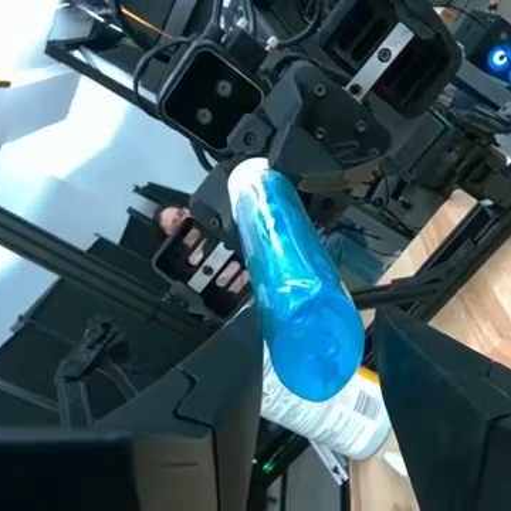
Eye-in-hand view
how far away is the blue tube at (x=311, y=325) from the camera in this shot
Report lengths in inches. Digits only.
4.0

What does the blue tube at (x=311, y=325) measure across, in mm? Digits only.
21

